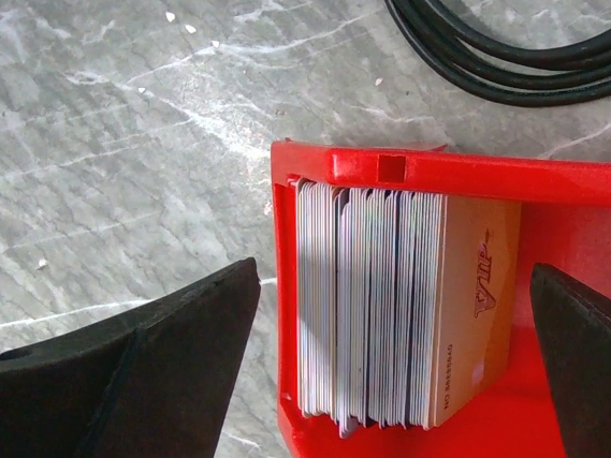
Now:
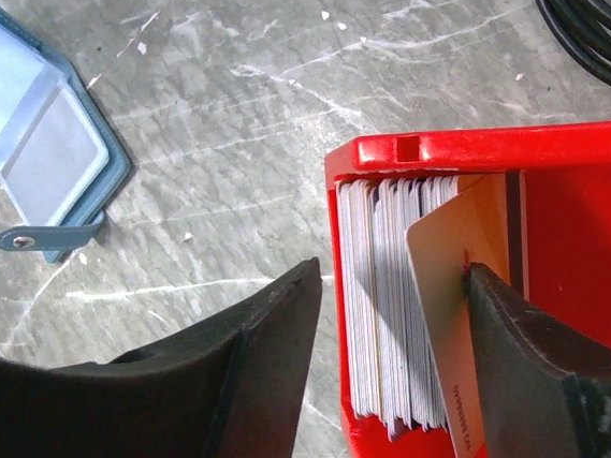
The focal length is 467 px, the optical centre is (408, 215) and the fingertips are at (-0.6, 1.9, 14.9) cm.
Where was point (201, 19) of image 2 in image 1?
[20, 18]
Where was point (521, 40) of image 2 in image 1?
[377, 45]
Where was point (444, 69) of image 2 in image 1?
[303, 74]
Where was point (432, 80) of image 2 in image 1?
[292, 87]
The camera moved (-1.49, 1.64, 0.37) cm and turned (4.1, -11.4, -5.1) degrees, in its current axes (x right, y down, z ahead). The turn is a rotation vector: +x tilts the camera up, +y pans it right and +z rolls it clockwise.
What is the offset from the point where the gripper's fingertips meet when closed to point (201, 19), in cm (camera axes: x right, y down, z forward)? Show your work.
In image 1: (20, 18)
Lens distortion: small
With the camera's turn undone = (20, 18) rotated by (-4.1, 11.4, 5.1) degrees = (178, 53)
Shift in y = 53 − 19 = 34 px
Pixels from centre = 53 − 215 = -162 px
Depth = (focal length × move down − pixels from centre × move ahead) / shift = (467 × 1.64 − (-162) × 0.37) / 34 = (765.88 − (-59.94)) / 34 = 825.82 / 34 = 24.3 cm
Right of the camera ≈ -10.9 cm
Down from the camera ≈ -10.3 cm
Offset = (right, down, depth) − fingertips = (-10.9, -10.3, 24.3) − (-0.6, 1.9, 14.9) = (-10.3, -12.2, 9.4) cm
Between the fingers? no
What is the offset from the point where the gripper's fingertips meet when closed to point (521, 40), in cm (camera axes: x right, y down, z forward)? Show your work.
In image 1: (377, 45)
Lens distortion: small
With the camera's turn undone = (377, 45) rotated by (-4.1, 11.4, 5.1) degrees = (484, 83)
Shift in y = 83 − 40 = 43 px
Pixels from centre = 83 − 215 = -132 px
Depth = (focal length × move down − pixels from centre × move ahead) / shift = (467 × 1.64 − (-132) × 0.37) / 43 = (765.88 − (-48.84)) / 43 = 814.72 / 43 = 18.9 cm
Right of the camera = (x − centre x) × depth / focal length = (521 − 408) × 18.9 / 467 = 4.6 cm
Down from the camera = (y − centre y) × depth / focal length = (40 − 215) × 18.9 / 467 = -7.1 cm
Offset = (right, down, depth) − fingertips = (4.6, -7.1, 18.9) − (-0.6, 1.9, 14.9) = (5.2, -9.0, 4.0) cm
Between the fingers? no
